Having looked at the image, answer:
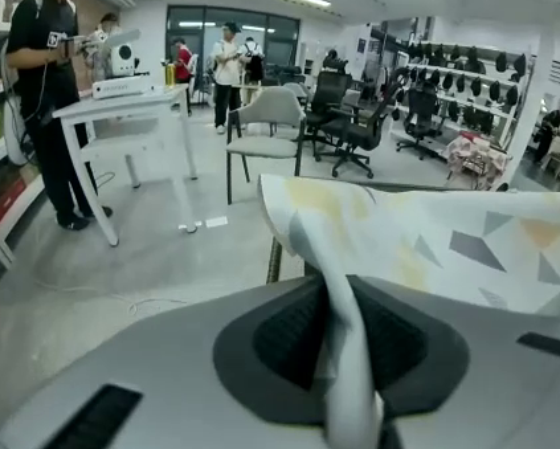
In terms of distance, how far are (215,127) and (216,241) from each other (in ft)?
8.015

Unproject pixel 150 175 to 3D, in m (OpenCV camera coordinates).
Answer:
(-1.221, -0.397, 1.768)

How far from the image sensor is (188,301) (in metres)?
0.937

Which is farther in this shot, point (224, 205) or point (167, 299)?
point (224, 205)

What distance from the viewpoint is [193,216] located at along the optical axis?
138.1 cm

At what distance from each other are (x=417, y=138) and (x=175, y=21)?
19.282ft

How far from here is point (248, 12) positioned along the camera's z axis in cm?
337.1

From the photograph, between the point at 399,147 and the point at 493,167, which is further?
the point at 399,147

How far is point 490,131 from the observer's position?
1433 mm

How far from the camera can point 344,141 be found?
159.8 centimetres

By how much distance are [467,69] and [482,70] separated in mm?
209

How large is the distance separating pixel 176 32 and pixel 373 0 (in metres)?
4.554

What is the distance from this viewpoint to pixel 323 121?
1925 mm

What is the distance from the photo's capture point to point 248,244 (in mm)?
1207

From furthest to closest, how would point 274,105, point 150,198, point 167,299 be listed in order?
point 150,198, point 274,105, point 167,299

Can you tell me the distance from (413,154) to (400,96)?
114.5 centimetres

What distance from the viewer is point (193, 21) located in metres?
3.284

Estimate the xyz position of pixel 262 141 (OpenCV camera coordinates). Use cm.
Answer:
(-13.2, -54.6, 127.6)

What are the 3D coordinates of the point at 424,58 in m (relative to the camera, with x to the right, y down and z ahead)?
(2.156, -2.569, 1.895)

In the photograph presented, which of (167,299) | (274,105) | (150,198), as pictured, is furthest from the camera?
(150,198)

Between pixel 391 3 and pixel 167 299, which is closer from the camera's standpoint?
pixel 167 299

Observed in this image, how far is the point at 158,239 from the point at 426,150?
358.1cm

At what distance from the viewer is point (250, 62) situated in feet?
6.884
